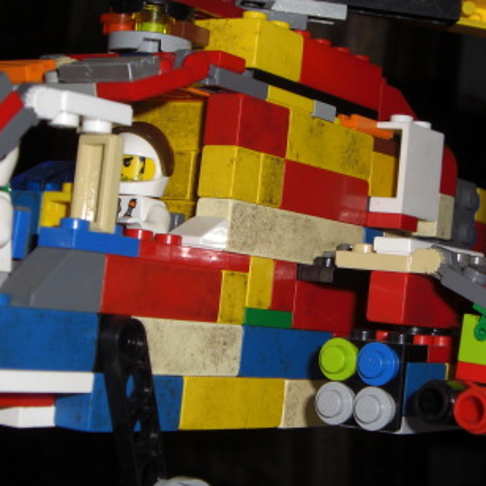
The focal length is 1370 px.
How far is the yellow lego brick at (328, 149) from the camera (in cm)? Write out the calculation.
Endpoints: (287, 133), (371, 157)
Real size ~ 1.8 cm
Size in pixels = sqrt((371 - 287)**2 + (157 - 133)**2) = 87 px
Distance from the camera = focal length * real size / size in pixels = 1370 * 1.8 / 87 = 28.3 cm
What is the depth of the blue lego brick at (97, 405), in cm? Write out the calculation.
Endpoints: (55, 404), (181, 406)
Real size ~ 2.2 cm
Size in pixels = sqrt((181 - 55)**2 + (406 - 404)**2) = 126 px
Distance from the camera = focal length * real size / size in pixels = 1370 * 2.2 / 126 = 23.9 cm
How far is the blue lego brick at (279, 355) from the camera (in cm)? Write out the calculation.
Endpoints: (242, 330), (330, 336)
Real size ~ 1.7 cm
Size in pixels = sqrt((330 - 242)**2 + (336 - 330)**2) = 88 px
Distance from the camera = focal length * real size / size in pixels = 1370 * 1.7 / 88 = 26.5 cm
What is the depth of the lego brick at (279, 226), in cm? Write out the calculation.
Endpoints: (196, 208), (362, 242)
Real size ~ 3.4 cm
Size in pixels = sqrt((362 - 196)**2 + (242 - 208)**2) = 169 px
Distance from the camera = focal length * real size / size in pixels = 1370 * 3.4 / 169 = 27.6 cm
